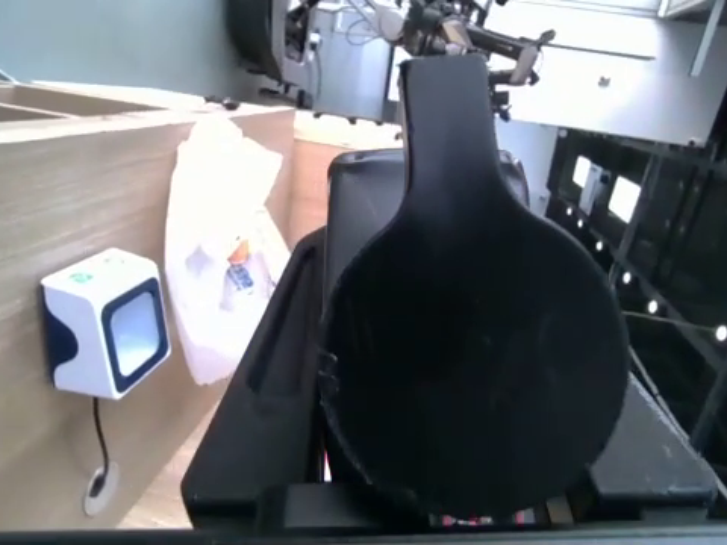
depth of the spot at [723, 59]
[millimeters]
That's 5261 millimetres.

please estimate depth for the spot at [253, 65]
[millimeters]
Maybe 2452 millimetres.

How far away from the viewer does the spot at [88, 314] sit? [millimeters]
That's 412 millimetres.

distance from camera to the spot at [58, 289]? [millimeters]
I'd estimate 410 millimetres.

